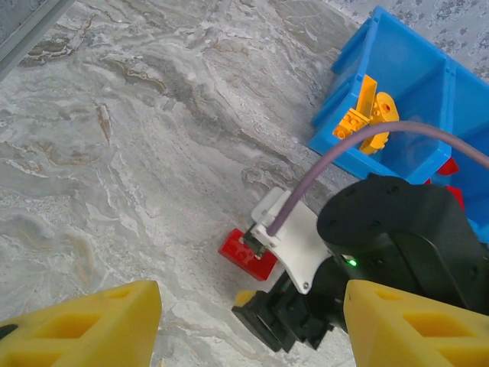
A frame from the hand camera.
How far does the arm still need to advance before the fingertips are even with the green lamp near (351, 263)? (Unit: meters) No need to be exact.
0.06 meters
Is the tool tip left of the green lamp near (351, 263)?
Yep
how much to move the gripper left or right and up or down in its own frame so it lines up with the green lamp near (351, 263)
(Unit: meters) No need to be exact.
0.05 meters right; 0.04 meters down
